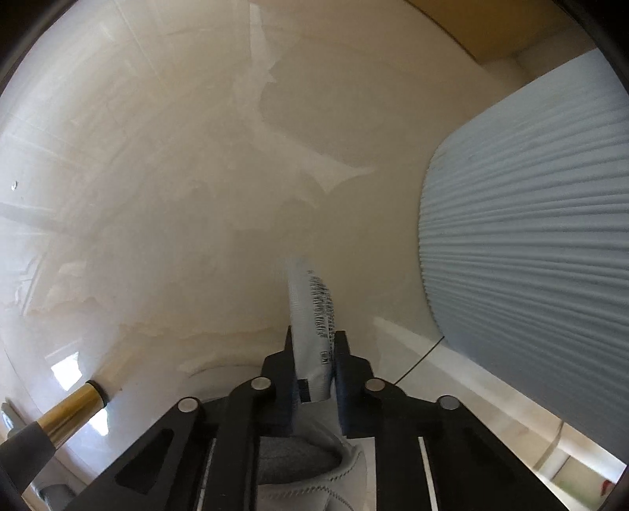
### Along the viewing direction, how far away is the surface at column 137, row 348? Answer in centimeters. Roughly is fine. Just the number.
10

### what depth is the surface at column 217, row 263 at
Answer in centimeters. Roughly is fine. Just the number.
11

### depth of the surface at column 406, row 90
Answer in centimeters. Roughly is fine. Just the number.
11

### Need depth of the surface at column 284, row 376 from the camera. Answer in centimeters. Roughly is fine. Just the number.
8

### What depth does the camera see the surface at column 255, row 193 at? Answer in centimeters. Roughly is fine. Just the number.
11

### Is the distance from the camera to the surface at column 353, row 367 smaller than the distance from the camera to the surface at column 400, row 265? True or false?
true

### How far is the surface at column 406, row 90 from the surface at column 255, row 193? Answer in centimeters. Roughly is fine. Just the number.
11

